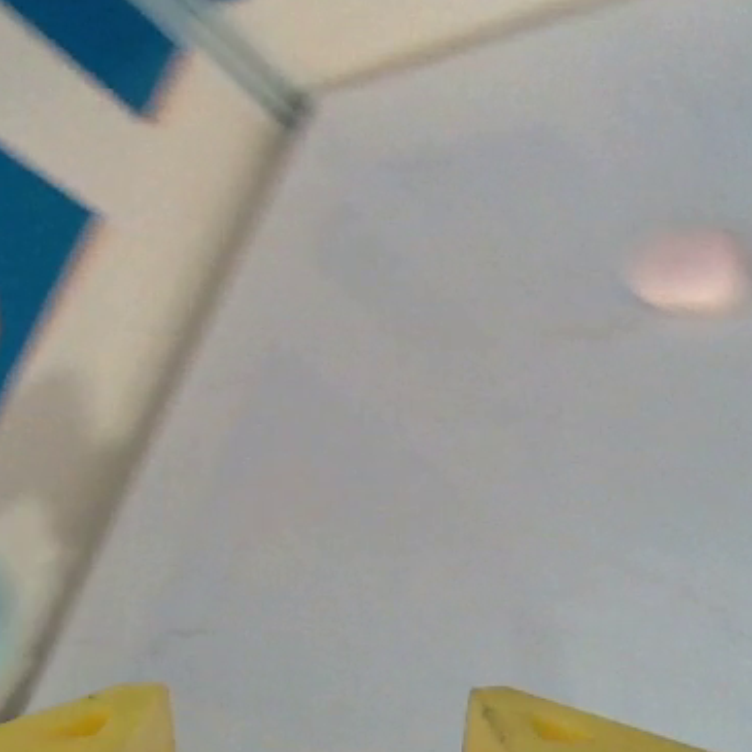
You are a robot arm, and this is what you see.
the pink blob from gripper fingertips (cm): 41.4
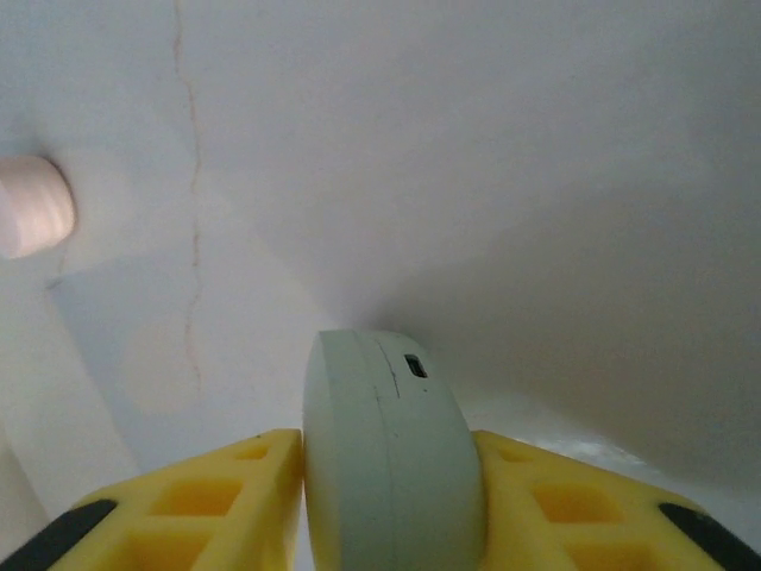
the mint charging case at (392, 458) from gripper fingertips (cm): 2.6
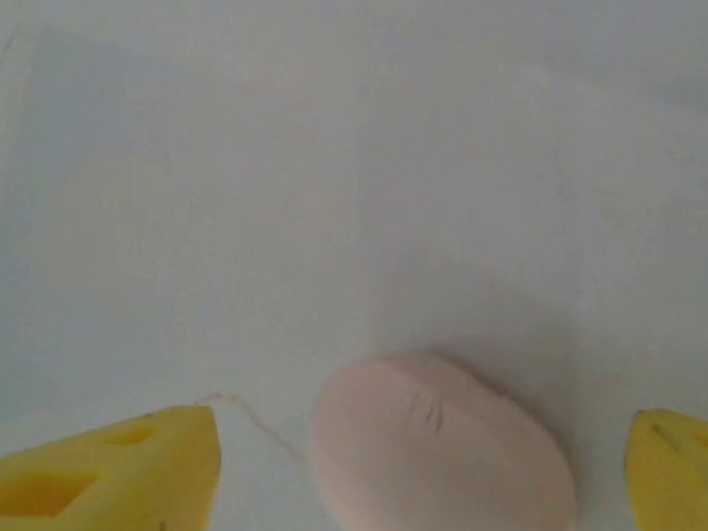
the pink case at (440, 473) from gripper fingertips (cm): 2.6
